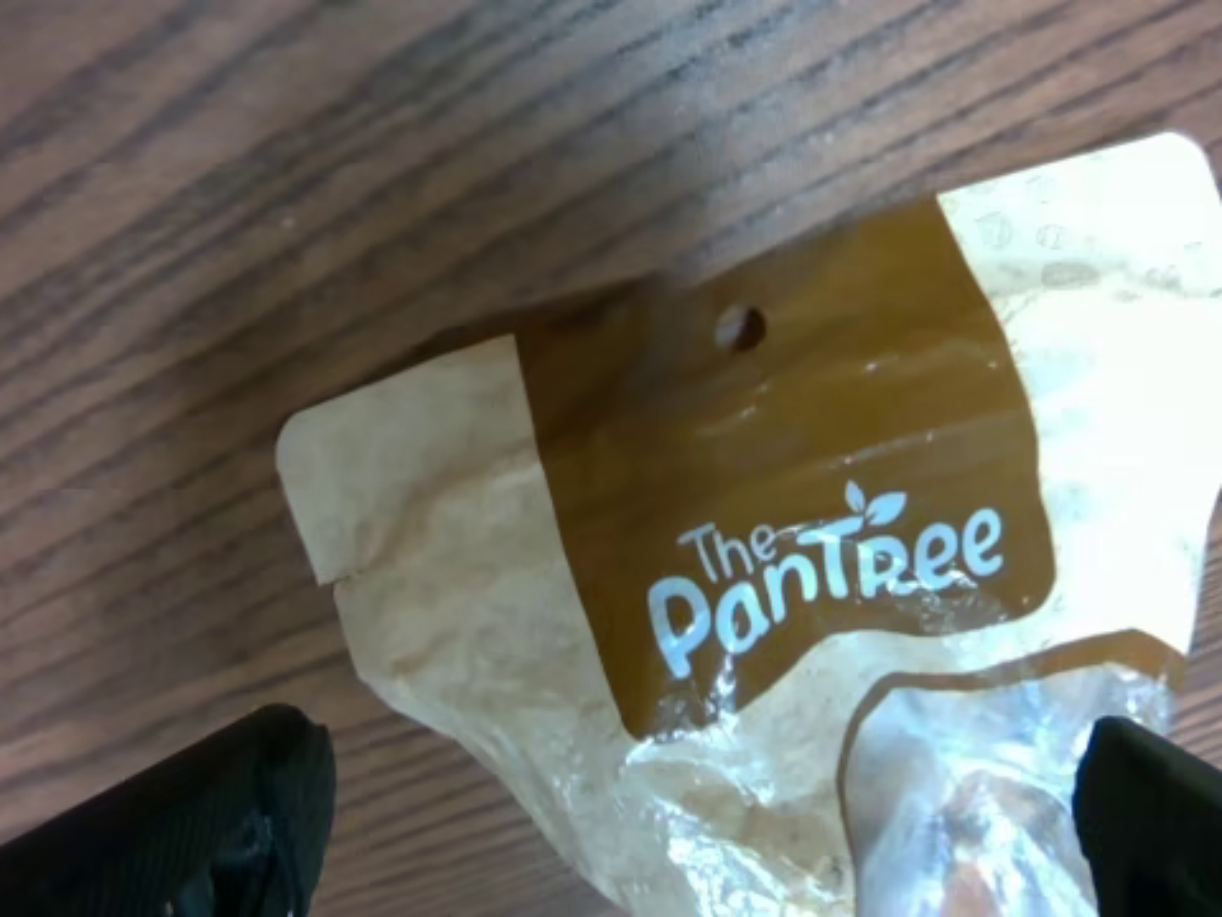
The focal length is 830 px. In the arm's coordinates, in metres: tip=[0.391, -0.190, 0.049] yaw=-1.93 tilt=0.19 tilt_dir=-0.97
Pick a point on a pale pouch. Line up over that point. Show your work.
Pale pouch: at (754, 536)
Where the gripper would land: (672, 644)
Error right in the image ≈ 0.011 m
Error up in the image ≈ 0.015 m
Image right, in the arm's axes = (cos(yaw), sin(yaw)) = (cos(-1.93), sin(-1.93)) = (-0.352, -0.936)
Image up, in the arm's axes = (-sin(yaw), cos(yaw)) = (0.936, -0.352)
Move = error right × image right + error up × image up = 0.011 × (-0.352, -0.936) + 0.015 × (0.936, -0.352) = (0.010, -0.016) m
Goal = tip + move = (0.391, -0.190) + (0.010, -0.016) = (0.401, -0.206) m
Length of the move = √(0.010² + (-0.016)²) = 0.019 m
Already lined up (within 0.02 m)? 0.019 < 0.02, so yes
